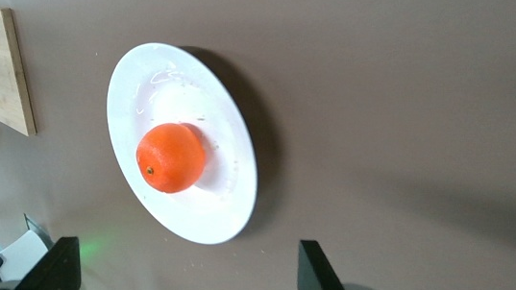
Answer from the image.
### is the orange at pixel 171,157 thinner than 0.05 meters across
No

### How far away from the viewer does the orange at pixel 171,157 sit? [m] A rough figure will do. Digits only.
0.37

